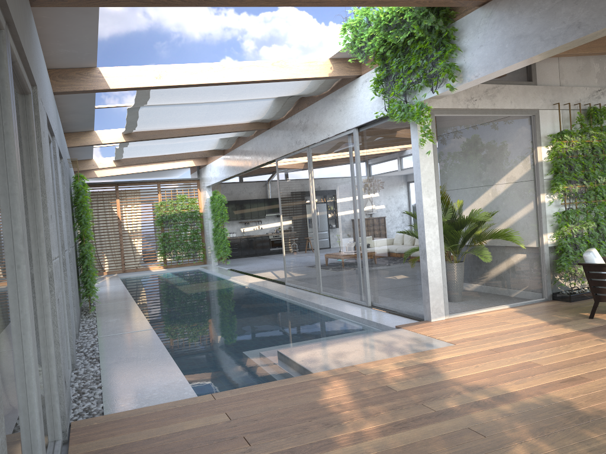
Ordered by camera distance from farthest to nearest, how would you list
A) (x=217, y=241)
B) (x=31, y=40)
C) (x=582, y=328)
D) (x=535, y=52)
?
(x=217, y=241), (x=582, y=328), (x=535, y=52), (x=31, y=40)

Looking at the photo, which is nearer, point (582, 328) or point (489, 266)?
point (582, 328)

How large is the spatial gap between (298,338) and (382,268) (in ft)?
6.06

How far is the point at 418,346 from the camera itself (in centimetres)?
544

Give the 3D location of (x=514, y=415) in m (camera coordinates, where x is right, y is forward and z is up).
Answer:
(1.40, 3.48, -1.25)

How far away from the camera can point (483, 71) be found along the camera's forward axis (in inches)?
210

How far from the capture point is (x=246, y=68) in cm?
699

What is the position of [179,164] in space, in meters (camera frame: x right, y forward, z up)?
(-4.10, 17.34, 2.08)

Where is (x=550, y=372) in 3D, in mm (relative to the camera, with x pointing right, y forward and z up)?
(2014, 4277, -1189)

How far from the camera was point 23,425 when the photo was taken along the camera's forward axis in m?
2.27

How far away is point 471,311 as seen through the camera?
6.82 meters

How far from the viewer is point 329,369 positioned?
4.87 meters

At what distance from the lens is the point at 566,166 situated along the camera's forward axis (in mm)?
7239

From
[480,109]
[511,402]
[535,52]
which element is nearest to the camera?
[511,402]

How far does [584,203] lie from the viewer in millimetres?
7577

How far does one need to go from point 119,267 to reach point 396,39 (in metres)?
14.8

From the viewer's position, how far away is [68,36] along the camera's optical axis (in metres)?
5.19

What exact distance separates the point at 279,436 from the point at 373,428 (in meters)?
0.62

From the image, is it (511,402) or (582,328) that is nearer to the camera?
(511,402)

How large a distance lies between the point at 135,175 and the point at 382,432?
53.6 ft

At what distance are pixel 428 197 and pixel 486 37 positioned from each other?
2002 mm

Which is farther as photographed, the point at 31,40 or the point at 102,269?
the point at 102,269

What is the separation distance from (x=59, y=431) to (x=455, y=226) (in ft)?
16.4
